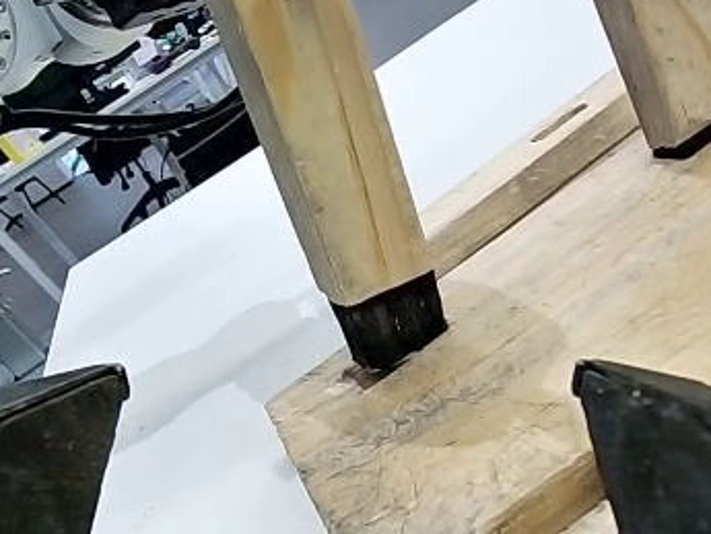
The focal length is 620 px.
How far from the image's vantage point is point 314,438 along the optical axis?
195mm

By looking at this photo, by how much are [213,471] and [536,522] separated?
0.526 feet

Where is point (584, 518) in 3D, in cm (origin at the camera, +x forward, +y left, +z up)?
(12.8, -4.9, -5.4)

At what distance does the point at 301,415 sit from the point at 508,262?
3.54 inches

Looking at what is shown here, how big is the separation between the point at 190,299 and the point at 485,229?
9.57 inches

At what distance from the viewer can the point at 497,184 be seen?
26.8 centimetres

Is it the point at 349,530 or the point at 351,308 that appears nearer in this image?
the point at 349,530

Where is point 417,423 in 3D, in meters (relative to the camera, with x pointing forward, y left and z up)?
(0.177, -0.018, -0.045)

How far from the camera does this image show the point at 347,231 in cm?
18.8

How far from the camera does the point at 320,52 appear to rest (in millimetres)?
182

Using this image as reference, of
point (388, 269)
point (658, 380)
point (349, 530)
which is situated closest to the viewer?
point (658, 380)

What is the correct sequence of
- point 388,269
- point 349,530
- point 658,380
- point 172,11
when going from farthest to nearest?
point 172,11 → point 388,269 → point 349,530 → point 658,380

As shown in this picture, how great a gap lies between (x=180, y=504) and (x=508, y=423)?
0.505 feet

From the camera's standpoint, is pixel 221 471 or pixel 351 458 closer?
pixel 351 458

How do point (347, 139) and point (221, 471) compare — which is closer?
point (347, 139)

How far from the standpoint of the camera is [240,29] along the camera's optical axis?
176 millimetres

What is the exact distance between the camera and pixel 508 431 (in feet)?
0.52

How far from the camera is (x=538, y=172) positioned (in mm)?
263

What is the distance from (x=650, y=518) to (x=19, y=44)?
1.012 ft

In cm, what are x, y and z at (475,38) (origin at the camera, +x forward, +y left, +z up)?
(59.1, -10.7, 20.2)

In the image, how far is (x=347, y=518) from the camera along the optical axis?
0.16 meters

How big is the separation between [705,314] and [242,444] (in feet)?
0.60

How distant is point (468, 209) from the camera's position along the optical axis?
268 millimetres
